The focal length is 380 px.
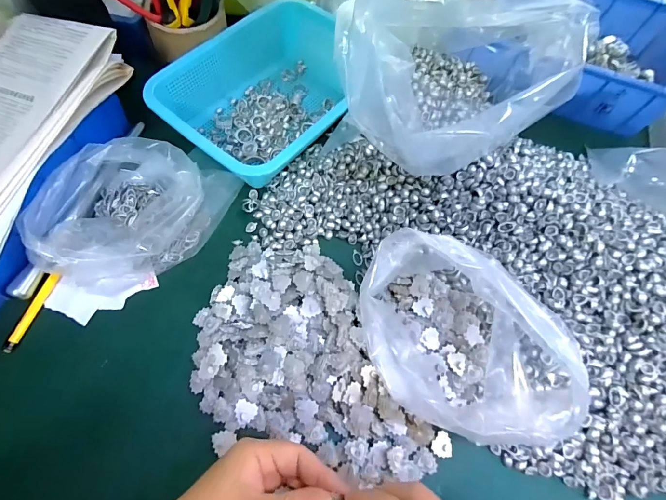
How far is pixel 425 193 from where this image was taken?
413 mm

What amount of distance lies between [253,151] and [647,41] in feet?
2.00

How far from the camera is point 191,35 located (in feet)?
1.40

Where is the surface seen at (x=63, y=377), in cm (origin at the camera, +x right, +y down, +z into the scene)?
(-25.2, 11.8, 34.2)

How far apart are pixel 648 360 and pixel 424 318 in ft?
0.64

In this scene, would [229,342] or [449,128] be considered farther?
[449,128]

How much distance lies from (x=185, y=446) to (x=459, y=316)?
10.56 inches

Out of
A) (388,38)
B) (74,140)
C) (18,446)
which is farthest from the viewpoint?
(388,38)

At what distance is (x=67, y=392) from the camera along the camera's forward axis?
33.8cm

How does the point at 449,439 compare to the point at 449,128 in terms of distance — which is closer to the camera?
the point at 449,439

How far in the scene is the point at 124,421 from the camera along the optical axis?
33.2cm

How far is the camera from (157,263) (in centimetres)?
38.8

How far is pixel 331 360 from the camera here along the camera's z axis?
333mm

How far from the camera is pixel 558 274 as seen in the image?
1.244ft

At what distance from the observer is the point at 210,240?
0.41 m

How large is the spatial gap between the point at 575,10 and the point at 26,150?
583mm

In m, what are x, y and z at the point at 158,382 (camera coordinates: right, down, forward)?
(-0.162, 0.121, 0.346)

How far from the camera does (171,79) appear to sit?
1.344 feet

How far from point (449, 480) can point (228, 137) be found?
0.42 meters

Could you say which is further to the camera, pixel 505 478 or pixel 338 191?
pixel 338 191

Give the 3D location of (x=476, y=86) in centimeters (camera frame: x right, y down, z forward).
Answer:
(17.4, -20.0, 46.1)

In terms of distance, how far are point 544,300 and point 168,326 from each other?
1.172 ft

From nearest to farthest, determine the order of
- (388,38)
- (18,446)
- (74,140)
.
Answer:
(18,446)
(74,140)
(388,38)
